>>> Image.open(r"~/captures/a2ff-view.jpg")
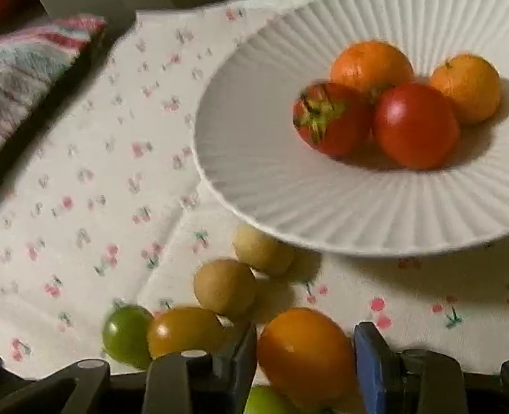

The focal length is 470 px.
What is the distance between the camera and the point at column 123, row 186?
About 290 mm.

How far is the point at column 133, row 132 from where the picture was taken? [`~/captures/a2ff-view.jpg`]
Estimated at 328 mm.

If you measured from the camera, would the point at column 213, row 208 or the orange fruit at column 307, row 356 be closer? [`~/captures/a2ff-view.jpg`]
Closer: the orange fruit at column 307, row 356

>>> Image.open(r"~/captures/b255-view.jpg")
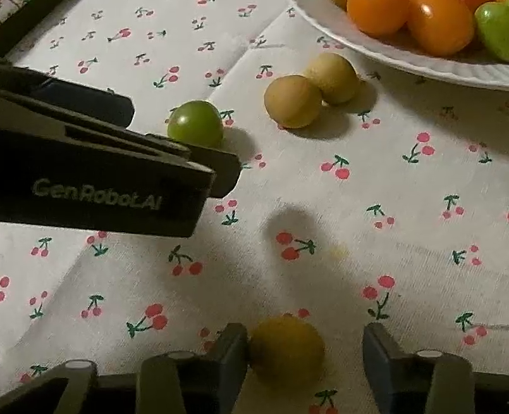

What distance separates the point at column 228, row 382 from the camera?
About 105 mm from the camera.

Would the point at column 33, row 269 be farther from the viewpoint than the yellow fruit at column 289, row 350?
Yes

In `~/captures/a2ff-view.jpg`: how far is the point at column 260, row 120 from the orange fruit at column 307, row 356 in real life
Just about 141 mm.

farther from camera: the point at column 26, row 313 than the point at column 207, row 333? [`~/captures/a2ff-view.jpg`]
Yes

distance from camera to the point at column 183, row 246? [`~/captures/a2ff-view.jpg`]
Roughly 239 mm.

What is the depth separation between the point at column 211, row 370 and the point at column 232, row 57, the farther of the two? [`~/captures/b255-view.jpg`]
Just about 170 mm.

